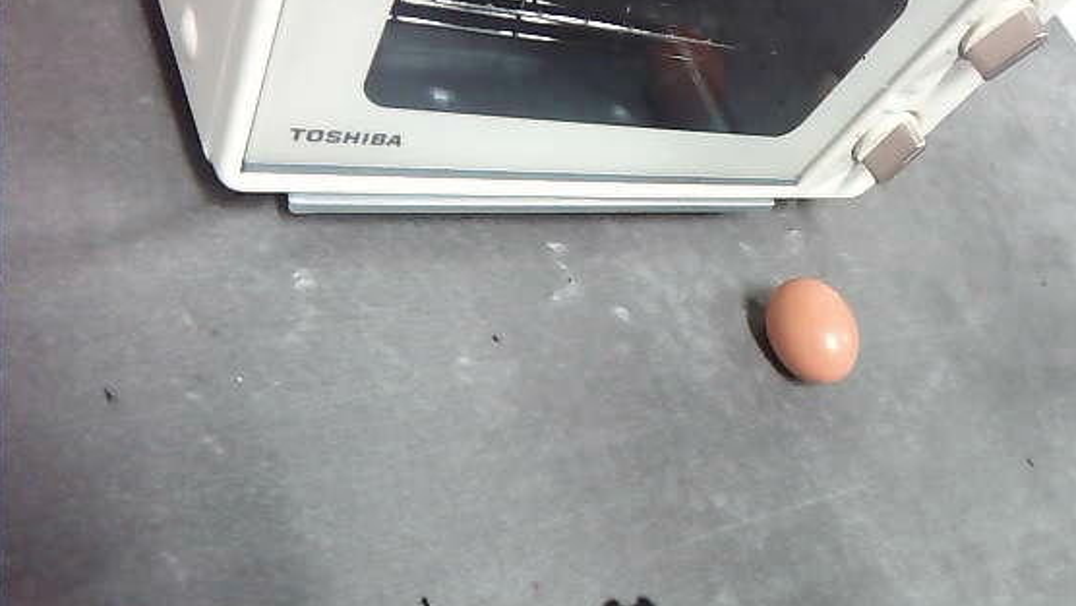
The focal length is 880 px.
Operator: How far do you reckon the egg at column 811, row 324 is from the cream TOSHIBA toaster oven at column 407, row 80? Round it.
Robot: About 9 inches
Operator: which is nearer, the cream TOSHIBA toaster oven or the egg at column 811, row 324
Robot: The cream TOSHIBA toaster oven
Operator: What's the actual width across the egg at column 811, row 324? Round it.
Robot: About 2 inches
